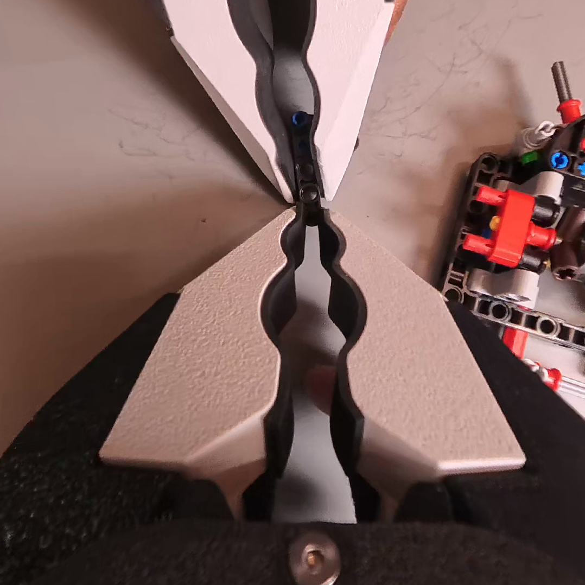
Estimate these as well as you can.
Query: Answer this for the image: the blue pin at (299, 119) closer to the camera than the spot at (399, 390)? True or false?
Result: False
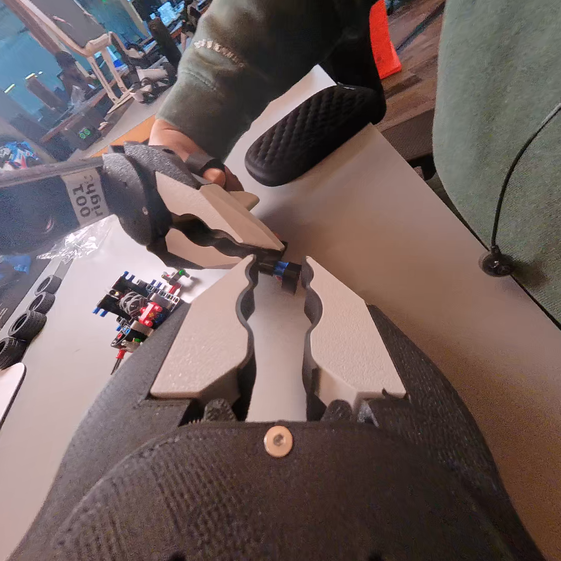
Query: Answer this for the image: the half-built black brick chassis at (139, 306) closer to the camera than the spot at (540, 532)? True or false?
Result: False
